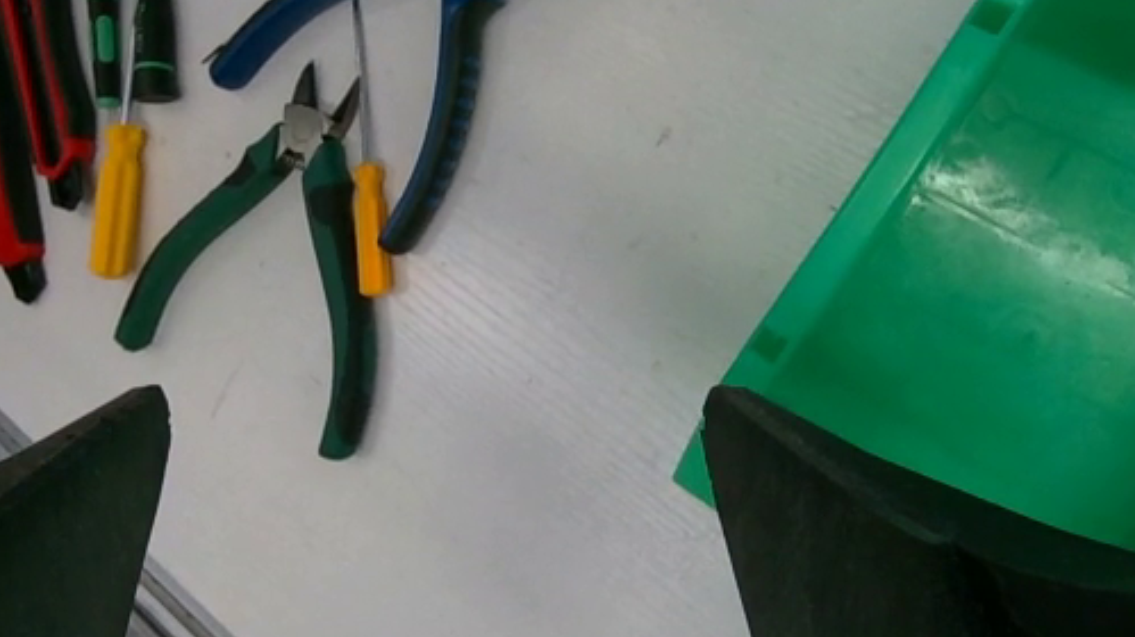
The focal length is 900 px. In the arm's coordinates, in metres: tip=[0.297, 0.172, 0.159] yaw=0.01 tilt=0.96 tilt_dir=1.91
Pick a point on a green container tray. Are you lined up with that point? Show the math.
Green container tray: at (965, 328)
Where the gripper would land if it went straight down: (650, 355)
Gap right in the picture ≈ 0.094 m
Gap up in the picture ≈ 0.008 m
Picture right, in the arm's axes = (cos(yaw), sin(yaw)) = (cos(0.01), sin(0.01)) = (1.000, 0.010)
Picture up, in the arm's axes = (-sin(yaw), cos(yaw)) = (-0.010, 1.000)
Move = gap right × picture right + gap up × picture up = 0.094 × (1.000, 0.010) + 0.008 × (-0.010, 1.000) = (0.094, 0.009) m
Target = tip + move = (0.297, 0.172) + (0.094, 0.009) = (0.391, 0.181) m
Length of the move = √(0.094² + 0.009²) = 0.094 m
Lined up (within 0.02 m)? 0.094 ≥ 0.02, so no
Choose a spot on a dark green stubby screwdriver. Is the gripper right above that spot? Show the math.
Dark green stubby screwdriver: at (155, 46)
Where the gripper would land if it went straight down: (650, 355)
Gap right in the picture ≈ -0.204 m
Gap up in the picture ≈ 0.130 m
Picture right, in the arm's axes = (cos(yaw), sin(yaw)) = (cos(0.01), sin(0.01)) = (1.000, 0.010)
Picture up, in the arm's axes = (-sin(yaw), cos(yaw)) = (-0.010, 1.000)
Move = gap right × picture right + gap up × picture up = -0.204 × (1.000, 0.010) + 0.130 × (-0.010, 1.000) = (-0.205, 0.128) m
Target = tip + move = (0.297, 0.172) + (-0.205, 0.128) = (0.092, 0.300) m
Length of the move = √((-0.205)² + 0.128²) = 0.242 m
Lined up (within 0.02 m)? 0.242 ≥ 0.02, so no
